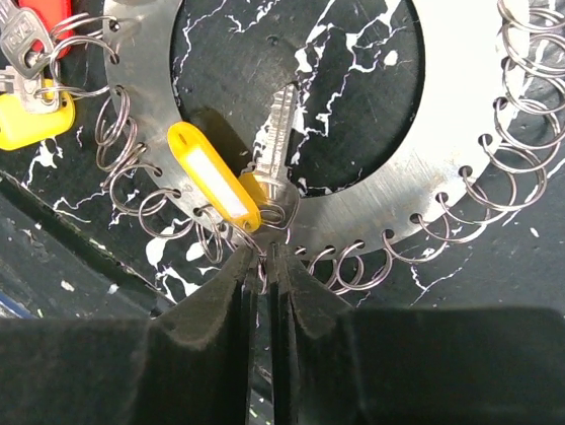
Of the right or left border of the picture, which does the orange-yellow key near 193,151 sit away from? Answer: right
Scanning the photo from the right edge inward, does the yellow key near 9,126 show up later than the orange-yellow key near 193,151? Answer: yes
